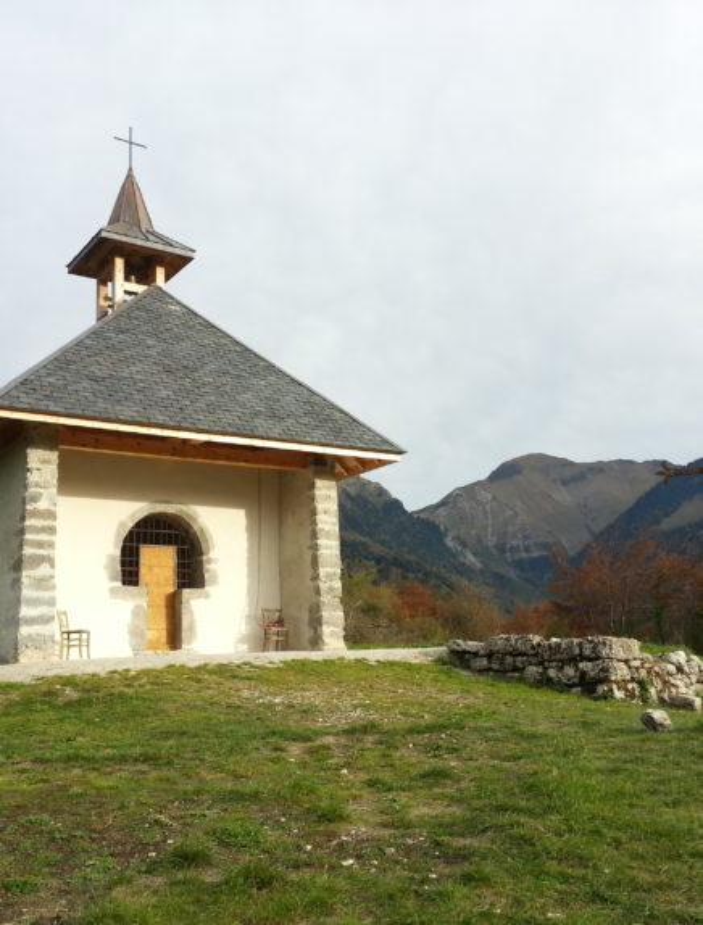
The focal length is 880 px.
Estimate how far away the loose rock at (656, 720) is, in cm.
800.0
